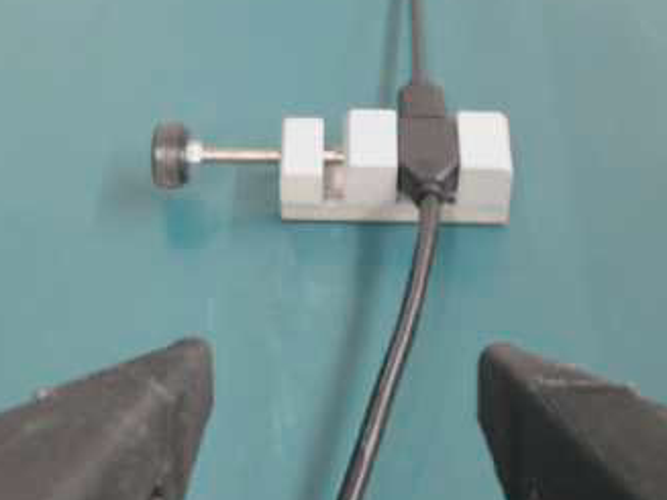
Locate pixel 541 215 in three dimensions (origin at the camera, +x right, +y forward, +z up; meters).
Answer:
(0.058, 0.364, 0.010)

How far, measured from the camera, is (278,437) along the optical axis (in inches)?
12.16

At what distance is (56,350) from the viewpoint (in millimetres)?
327

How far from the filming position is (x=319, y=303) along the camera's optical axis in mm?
340

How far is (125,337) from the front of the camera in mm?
330

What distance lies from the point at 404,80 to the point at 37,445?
12.03 inches

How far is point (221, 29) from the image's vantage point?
0.422m

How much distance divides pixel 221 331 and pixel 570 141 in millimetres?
124

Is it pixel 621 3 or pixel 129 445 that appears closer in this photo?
pixel 129 445

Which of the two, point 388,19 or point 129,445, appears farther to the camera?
point 388,19

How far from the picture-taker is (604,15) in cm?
43.0

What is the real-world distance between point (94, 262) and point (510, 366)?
213mm

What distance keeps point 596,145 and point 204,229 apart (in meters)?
0.118

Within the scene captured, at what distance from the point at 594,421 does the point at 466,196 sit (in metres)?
0.225

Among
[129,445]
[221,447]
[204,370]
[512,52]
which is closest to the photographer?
[129,445]

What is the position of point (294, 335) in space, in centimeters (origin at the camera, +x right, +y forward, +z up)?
(-1.0, 33.1, -2.2)

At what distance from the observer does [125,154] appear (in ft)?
1.246

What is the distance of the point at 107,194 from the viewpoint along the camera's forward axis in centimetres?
36.7

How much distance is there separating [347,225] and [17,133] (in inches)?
4.16

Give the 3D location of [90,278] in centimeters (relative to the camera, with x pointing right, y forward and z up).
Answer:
(-6.5, 34.5, -0.8)

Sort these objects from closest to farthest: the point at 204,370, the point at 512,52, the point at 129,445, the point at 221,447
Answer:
the point at 129,445, the point at 204,370, the point at 221,447, the point at 512,52

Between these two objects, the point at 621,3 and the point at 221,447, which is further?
the point at 621,3

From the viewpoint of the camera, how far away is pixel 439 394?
1.047ft
